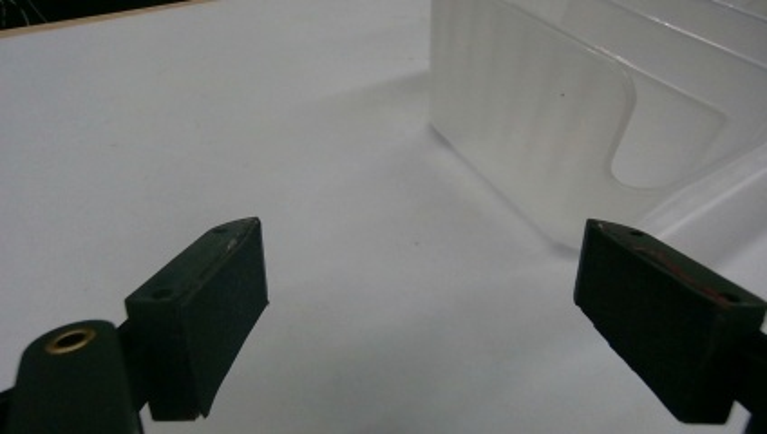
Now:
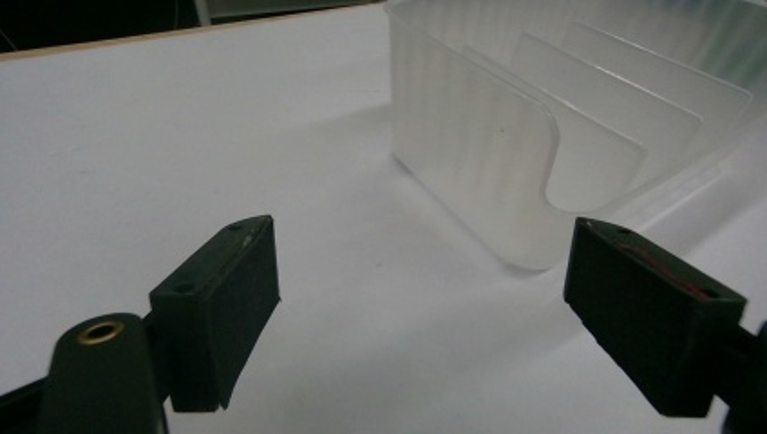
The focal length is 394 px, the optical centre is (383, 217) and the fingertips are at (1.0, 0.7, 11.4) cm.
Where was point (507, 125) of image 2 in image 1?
[570, 89]
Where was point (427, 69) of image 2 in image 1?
[475, 29]
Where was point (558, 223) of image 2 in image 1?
[622, 200]
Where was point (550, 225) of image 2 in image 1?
[613, 202]
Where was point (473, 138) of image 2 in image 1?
[525, 105]
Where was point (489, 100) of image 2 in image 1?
[548, 60]
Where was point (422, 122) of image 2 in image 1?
[466, 89]
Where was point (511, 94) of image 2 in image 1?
[577, 52]
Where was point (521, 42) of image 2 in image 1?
out of view
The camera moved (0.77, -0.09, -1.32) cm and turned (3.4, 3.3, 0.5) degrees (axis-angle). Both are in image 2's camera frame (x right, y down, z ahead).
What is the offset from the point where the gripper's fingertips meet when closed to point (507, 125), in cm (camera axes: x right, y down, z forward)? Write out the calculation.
In image 1: (570, 89)
Lens distortion: small
Corrected for the turn = (570, 89) rotated by (-3.4, -3.3, -0.5) degrees = (539, 116)
Shift in x = 539 - 507 = 32 px
Pixels from centre = 539 - 383 = 156 px
Depth = (focal length · move right - pixels from centre · move ahead) / shift = (394 · 0.77 - 156 · (-1.32)) / 32 = (303.38 - (-205.92)) / 32 = 509.3 / 32 = 15.9 cm
Right of the camera = (x - centre x) · depth / focal length = (507 - 383) · 15.9 / 394 = 5.0 cm
Down from the camera = (y - centre y) · depth / focal length = (125 - 217) · 15.9 / 394 = -3.7 cm
From the fingertips = (right, down, depth) - fingertips = (5.0, -3.7, 15.9) - (1.0, 0.7, 11.4) = (4.0, -4.4, 4.5) cm
Between the fingers? no
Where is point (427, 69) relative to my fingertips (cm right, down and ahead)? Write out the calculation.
In image 1: (475, 29)
Lens distortion: small
Corrected for the turn = (475, 29) rotated by (-3.4, -3.3, -0.5) degrees = (448, 58)
Shift in x = 448 - 427 = 21 px
Pixels from centre = 448 - 383 = 65 px
Depth = (focal length · move right - pixels from centre · move ahead) / shift = (394 · 0.77 - 65 · (-1.32)) / 21 = (303.38 - (-85.8)) / 21 = 389.18 / 21 = 18.5 cm
Right of the camera = (x - centre x) · depth / focal length = (427 - 383) · 18.5 / 394 = 2.1 cm
Down from the camera = (y - centre y) · depth / focal length = (69 - 217) · 18.5 / 394 = -6.9 cm
From the fingertips = (right, down, depth) - fingertips = (2.1, -6.9, 18.5) - (1.0, 0.7, 11.4) = (1.1, -7.6, 7.1) cm
Between the fingers? no
